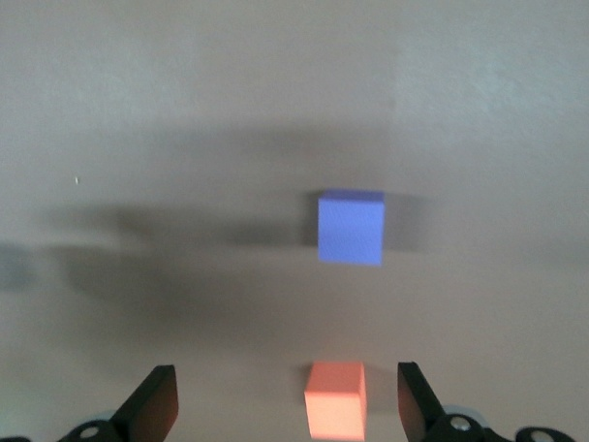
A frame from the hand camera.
- What lateral offset do the fingertips have to make up to be aligned with the blue block?
(A) right 49 mm
(B) left 49 mm
- A
- What's the approach distance from the fingertips to the blue block?
(A) 105 mm
(B) 333 mm
(C) 187 mm
(D) 59 mm
- C
- To point my fingers straight at the blue block, up or down in my image?
(A) down
(B) up
- B
